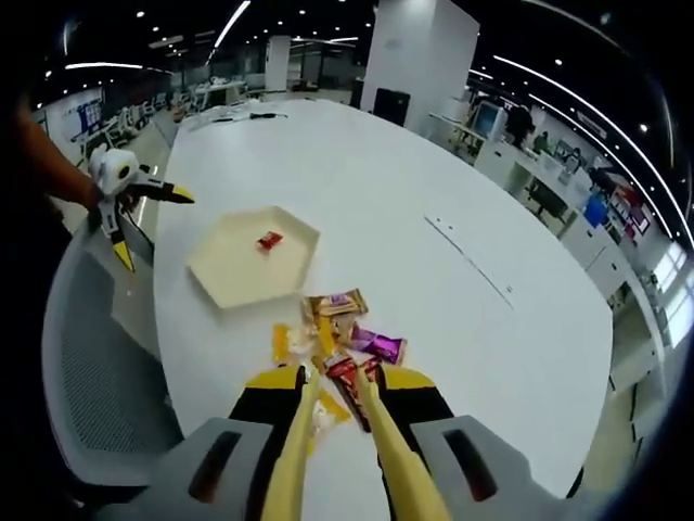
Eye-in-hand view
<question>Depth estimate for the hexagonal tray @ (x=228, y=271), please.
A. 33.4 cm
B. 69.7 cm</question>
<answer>A.</answer>
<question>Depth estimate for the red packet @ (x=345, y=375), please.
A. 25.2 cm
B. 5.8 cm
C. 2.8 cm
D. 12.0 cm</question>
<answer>A.</answer>
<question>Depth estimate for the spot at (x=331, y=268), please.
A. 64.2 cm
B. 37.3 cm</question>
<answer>B.</answer>
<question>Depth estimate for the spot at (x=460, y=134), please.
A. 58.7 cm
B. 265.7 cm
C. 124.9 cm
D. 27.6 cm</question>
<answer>B.</answer>
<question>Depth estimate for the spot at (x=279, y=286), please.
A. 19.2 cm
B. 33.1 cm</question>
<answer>B.</answer>
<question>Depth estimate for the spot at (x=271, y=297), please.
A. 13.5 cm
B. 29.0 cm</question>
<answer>B.</answer>
